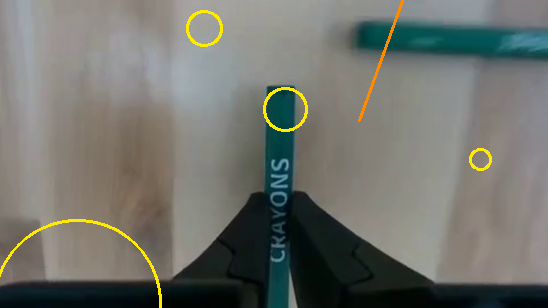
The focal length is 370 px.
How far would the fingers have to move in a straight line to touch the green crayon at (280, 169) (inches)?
0.7 inches from the fingertips.
